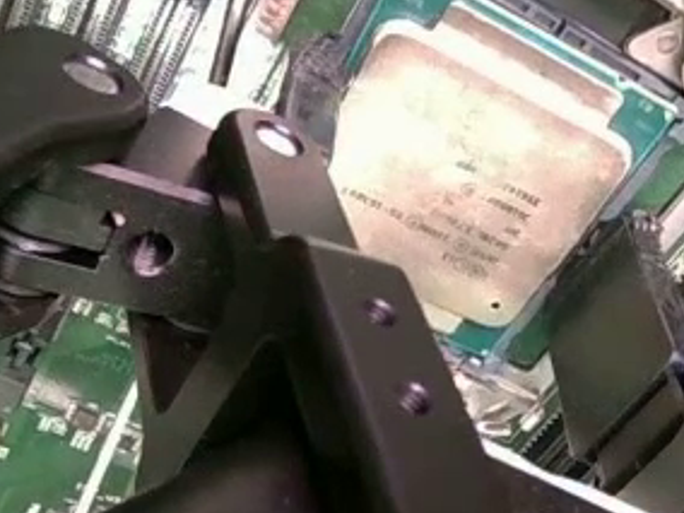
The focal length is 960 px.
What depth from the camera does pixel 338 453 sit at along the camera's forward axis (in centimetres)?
7.5

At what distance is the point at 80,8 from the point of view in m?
0.141

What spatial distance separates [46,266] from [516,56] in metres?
0.071

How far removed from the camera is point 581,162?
0.469 feet

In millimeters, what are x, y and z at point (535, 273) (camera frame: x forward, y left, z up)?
(155, -32, -3)

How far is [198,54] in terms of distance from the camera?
0.472 ft

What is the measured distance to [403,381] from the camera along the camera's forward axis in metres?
0.082

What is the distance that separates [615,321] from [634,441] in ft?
0.073

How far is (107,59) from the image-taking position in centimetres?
11.4

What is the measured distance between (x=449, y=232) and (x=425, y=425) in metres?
0.075

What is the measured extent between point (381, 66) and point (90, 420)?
9.4cm

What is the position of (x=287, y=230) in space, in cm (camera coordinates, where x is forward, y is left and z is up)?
(9.9, 0.5, 0.3)

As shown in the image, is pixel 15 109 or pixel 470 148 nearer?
pixel 15 109

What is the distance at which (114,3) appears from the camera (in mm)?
140

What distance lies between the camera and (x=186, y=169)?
11.6 centimetres

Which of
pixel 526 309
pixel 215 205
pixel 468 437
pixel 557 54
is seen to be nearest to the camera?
pixel 468 437

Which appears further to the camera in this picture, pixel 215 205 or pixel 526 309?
pixel 526 309

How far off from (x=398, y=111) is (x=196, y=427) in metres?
0.061

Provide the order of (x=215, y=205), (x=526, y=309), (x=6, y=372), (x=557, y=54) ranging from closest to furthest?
(x=215, y=205) → (x=557, y=54) → (x=526, y=309) → (x=6, y=372)

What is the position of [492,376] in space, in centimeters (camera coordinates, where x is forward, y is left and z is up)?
(17.1, -2.7, -2.2)

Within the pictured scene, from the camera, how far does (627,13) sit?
0.137m

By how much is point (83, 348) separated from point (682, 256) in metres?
0.107

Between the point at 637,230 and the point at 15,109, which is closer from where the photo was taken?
the point at 15,109
